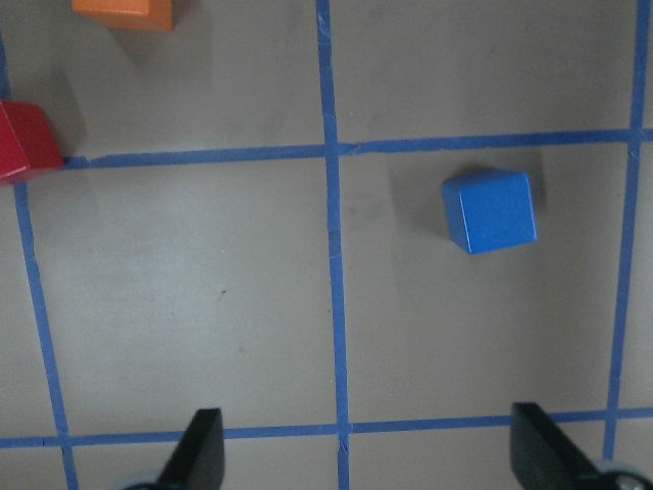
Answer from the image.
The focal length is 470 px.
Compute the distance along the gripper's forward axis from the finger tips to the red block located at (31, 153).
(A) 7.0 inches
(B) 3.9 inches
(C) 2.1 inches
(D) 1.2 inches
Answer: (A) 7.0 inches
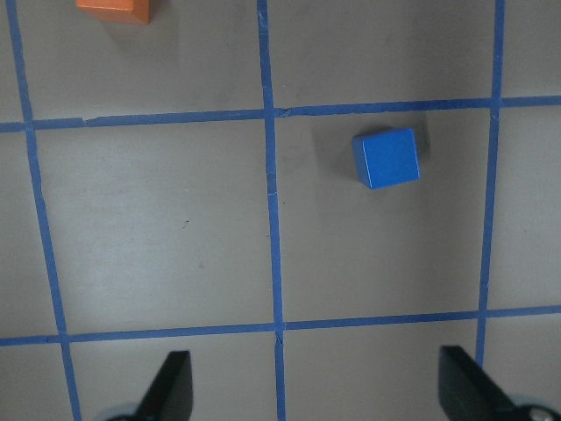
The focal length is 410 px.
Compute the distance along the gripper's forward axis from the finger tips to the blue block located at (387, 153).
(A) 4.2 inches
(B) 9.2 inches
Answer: (B) 9.2 inches
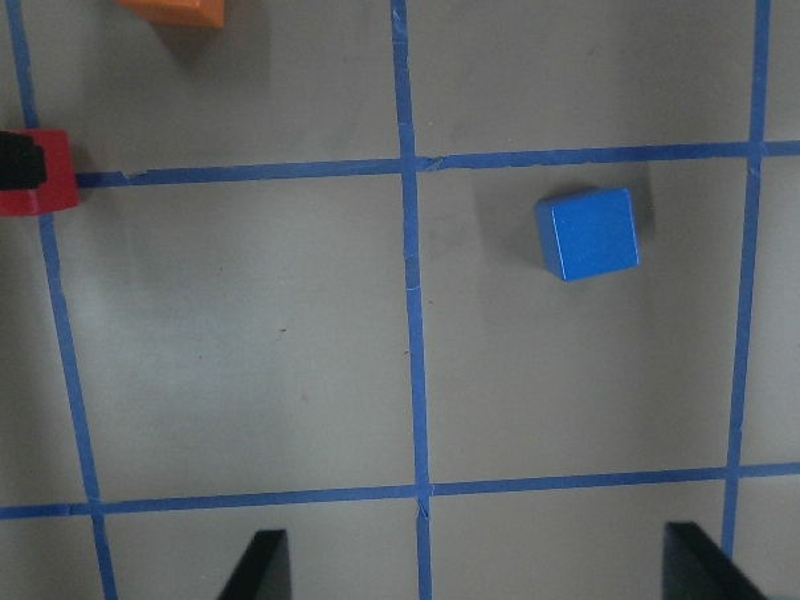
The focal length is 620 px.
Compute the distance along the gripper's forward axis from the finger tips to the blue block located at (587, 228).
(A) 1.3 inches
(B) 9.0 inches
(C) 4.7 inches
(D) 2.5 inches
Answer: (B) 9.0 inches
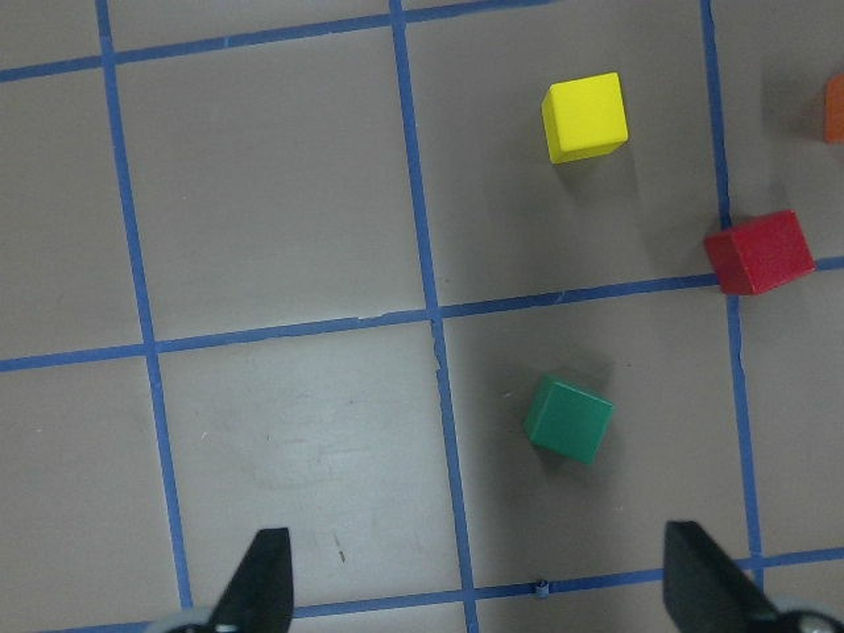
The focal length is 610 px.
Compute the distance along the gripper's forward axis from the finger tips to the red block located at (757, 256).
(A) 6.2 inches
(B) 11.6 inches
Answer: (B) 11.6 inches
